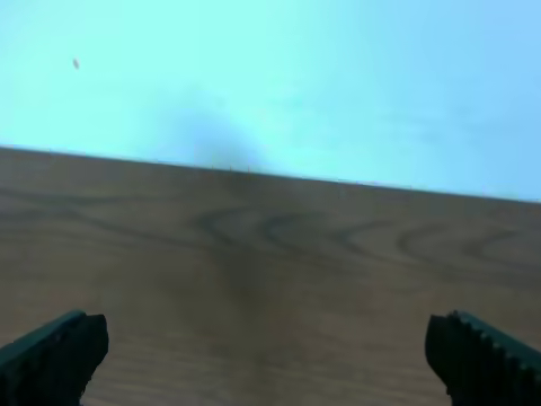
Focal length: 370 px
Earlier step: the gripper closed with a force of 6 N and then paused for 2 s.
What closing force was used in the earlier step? 6 N
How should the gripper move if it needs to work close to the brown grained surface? It should approach slowly and touch lightly so the fingertips don't scratch the surface.
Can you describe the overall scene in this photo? A brown surface with a wood-grain pattern fills the lower part of the view, and a bright, pale blue area fills the upper part. Two dark gripper fingers reach in from the bottom corners, with nothing held between them.
How far from the camera would you say the point at 356,90 is? Tell me briefly. Maybe 45.7 cm.
Between the surface at 12,31 and the point at 356,90, how far is it? Tell me briefly. approx 40.9 cm
I want to know how far the surface at 290,237 is from the camera. Tell me briefly. 53.1 cm, roughly.
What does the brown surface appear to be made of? It looks like wood or a wood-effect laminate.
